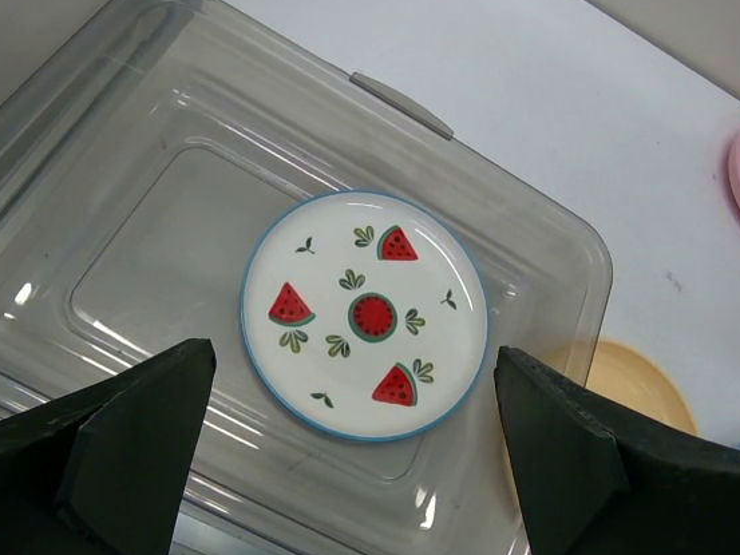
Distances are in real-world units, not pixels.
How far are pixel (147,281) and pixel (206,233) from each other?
5.9 cm
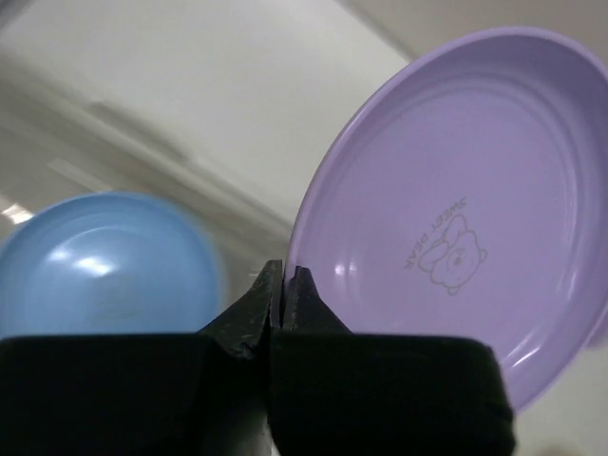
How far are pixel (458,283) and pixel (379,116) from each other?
9.8 cm
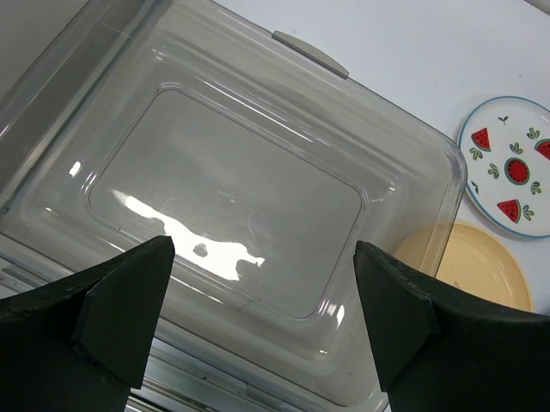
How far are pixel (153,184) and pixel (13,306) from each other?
32.5 cm
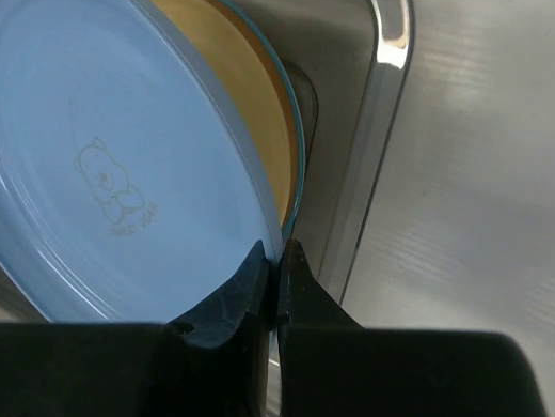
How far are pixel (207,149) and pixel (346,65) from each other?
12.3 cm
